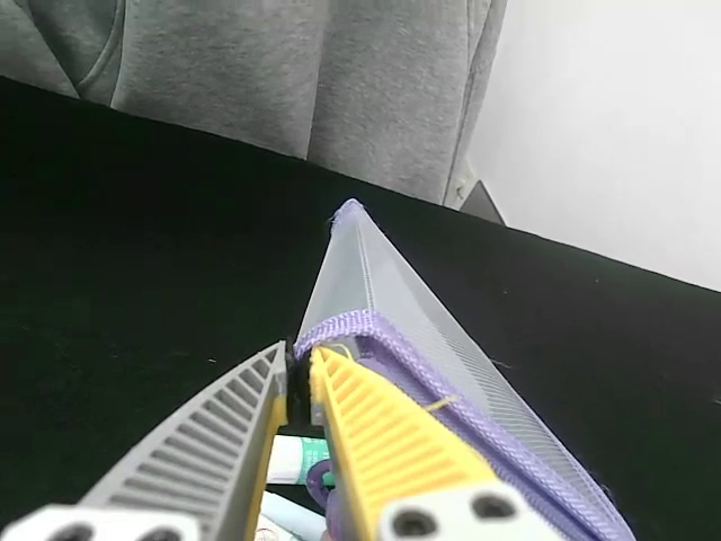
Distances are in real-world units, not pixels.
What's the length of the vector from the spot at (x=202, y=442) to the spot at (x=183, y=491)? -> 0.012 metres
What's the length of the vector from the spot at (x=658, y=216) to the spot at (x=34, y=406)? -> 1.012 metres
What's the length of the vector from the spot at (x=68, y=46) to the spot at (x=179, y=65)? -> 0.103 metres
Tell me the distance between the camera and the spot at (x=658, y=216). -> 0.937 metres
